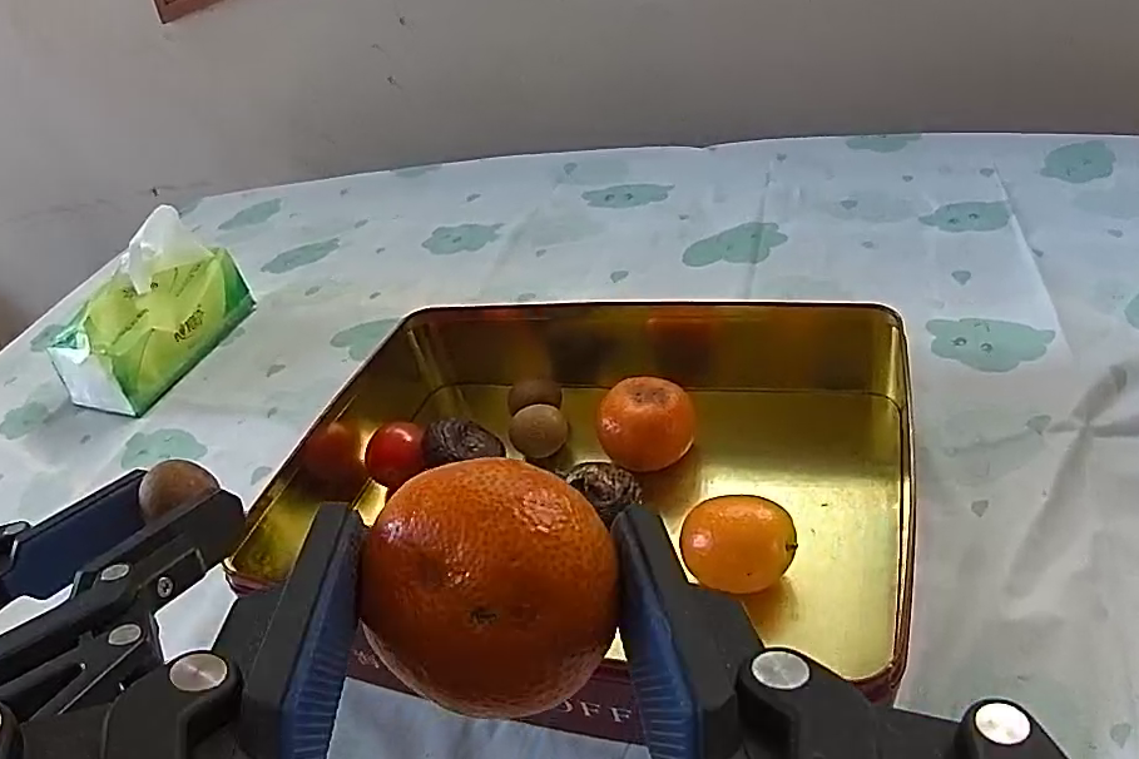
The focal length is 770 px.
From the point of view of a person staring straight into this camera, is the green tissue pack toward their right or left?
=> Right.
If the camera faces along -z, as in OpenGL, which would have the larger z coordinate, the green tissue pack or the large orange at x=486, y=575?
=> The large orange.
Suppose the length of the tangerine at x=647, y=417 minus the length of the green tissue pack came out below zero. Must something have gone wrong?
=> No.
To slide the green tissue pack to the horizontal centre of the photo, which way should it move, left or right?
=> Right.
To look directly at the gold metal tray at x=800, y=388, should a person sharing the camera's viewpoint turn left or right?
=> Right.
If a lid made to fit the green tissue pack were put over the tangerine at x=647, y=417, would it be too small?
=> No.
